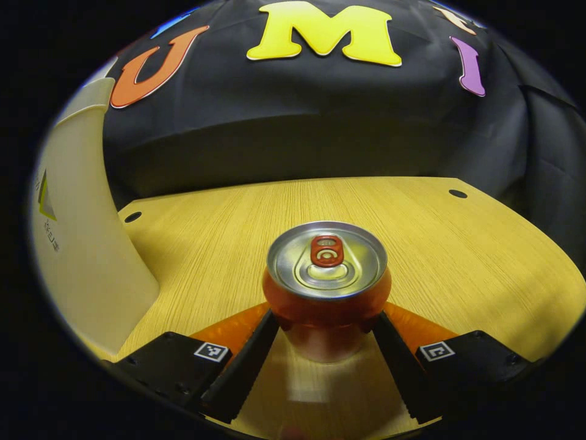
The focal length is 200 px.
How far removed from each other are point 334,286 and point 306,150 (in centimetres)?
40.2

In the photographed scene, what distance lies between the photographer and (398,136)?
37.3 centimetres

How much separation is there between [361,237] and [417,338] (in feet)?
0.24

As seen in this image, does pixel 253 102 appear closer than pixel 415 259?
No

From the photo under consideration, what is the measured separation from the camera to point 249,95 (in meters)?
0.33

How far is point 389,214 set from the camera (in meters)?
0.30

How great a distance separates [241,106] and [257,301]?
0.40m

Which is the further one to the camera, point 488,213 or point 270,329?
point 488,213

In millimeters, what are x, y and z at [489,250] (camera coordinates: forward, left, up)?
(176, -288, -52)

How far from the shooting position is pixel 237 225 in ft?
1.02

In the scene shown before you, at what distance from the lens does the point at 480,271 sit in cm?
15.0

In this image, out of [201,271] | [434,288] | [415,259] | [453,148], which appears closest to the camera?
[434,288]

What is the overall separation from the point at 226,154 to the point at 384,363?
48.5cm

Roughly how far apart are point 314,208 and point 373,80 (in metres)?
0.36

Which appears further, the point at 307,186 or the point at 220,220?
the point at 307,186

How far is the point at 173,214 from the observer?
1.233 ft

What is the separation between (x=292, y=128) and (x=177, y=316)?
0.42 meters

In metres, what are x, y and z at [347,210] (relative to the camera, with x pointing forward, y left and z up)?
(0.319, -0.090, 0.018)

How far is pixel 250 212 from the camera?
1.145 feet

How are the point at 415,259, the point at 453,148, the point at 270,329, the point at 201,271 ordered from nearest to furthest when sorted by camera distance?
the point at 270,329
the point at 415,259
the point at 201,271
the point at 453,148

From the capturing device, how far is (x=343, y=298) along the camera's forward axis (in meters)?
0.07

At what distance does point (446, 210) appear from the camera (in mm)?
289

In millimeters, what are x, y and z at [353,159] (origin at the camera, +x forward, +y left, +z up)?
(435, -142, 167)
